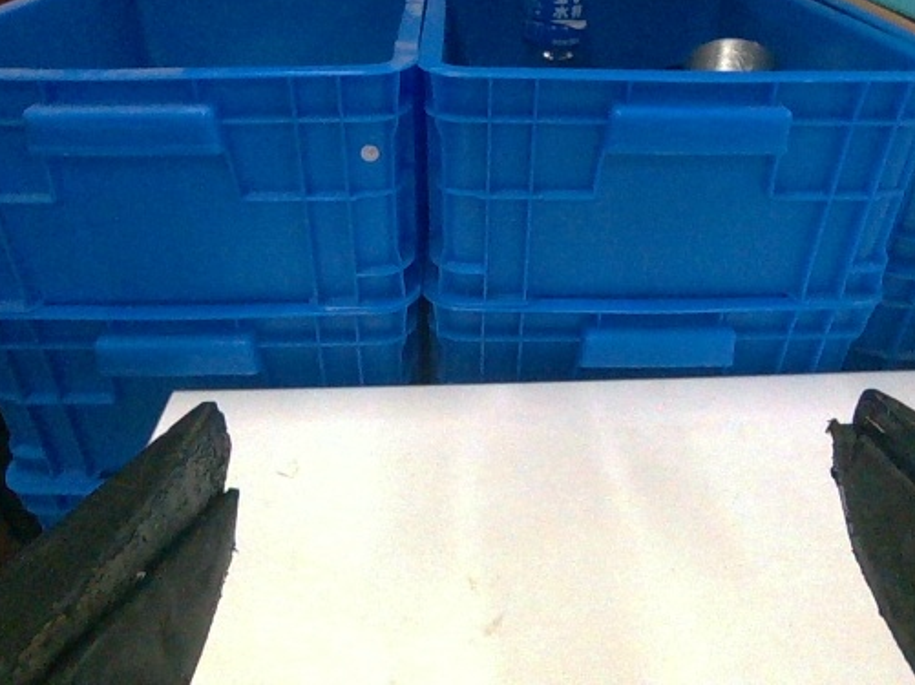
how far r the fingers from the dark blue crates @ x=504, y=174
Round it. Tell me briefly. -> Close to 0.35 m.
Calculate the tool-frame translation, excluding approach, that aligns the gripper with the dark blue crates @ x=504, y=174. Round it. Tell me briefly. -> You'd move 0.01 m to the right and 0.11 m down.
